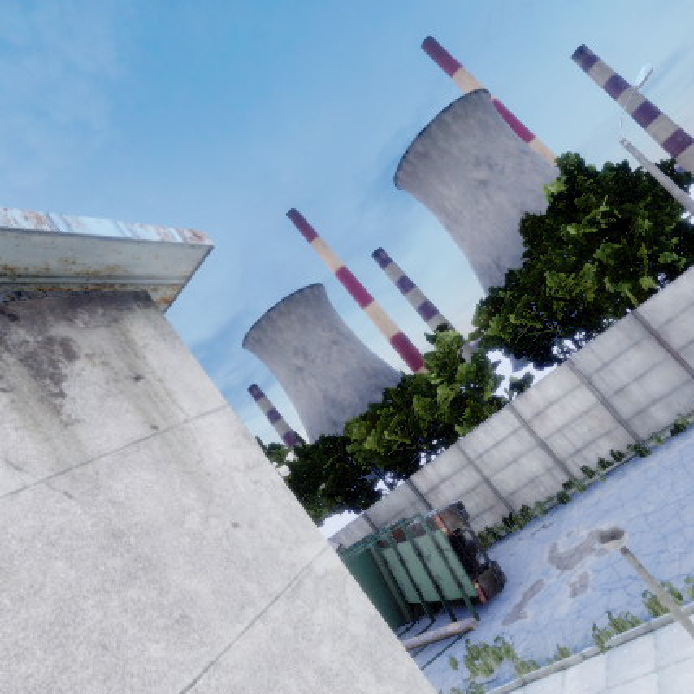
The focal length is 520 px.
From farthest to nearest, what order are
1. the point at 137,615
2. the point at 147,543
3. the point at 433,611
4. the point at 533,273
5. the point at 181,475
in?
the point at 533,273 → the point at 433,611 → the point at 181,475 → the point at 147,543 → the point at 137,615

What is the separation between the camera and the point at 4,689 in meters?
2.36

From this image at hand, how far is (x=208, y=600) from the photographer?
3.22 metres

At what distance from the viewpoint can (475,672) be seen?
1278 cm

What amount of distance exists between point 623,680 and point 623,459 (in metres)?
9.97

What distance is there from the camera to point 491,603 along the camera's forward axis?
51.7ft

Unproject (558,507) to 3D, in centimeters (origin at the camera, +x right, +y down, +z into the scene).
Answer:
(752, 567, 1869)

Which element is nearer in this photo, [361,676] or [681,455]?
[361,676]

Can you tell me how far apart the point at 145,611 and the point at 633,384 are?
18687mm

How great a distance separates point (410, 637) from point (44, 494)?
1807 cm

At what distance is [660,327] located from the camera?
56.4 ft

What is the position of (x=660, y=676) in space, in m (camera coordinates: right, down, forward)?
(5.08, 5.31, 8.61)

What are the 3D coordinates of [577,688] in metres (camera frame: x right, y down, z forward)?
(4.25, 6.25, 9.82)

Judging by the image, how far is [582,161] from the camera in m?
24.9

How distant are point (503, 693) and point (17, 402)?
12.0 metres

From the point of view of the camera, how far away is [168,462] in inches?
144

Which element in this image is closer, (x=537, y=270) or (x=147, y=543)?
(x=147, y=543)

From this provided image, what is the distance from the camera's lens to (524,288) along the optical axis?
24.3 m

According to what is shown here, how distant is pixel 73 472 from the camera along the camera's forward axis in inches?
125

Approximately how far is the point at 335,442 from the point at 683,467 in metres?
20.8

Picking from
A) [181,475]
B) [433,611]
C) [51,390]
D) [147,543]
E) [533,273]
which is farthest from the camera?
[533,273]

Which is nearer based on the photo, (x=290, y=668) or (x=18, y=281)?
(x=290, y=668)

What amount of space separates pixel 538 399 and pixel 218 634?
18.2 m
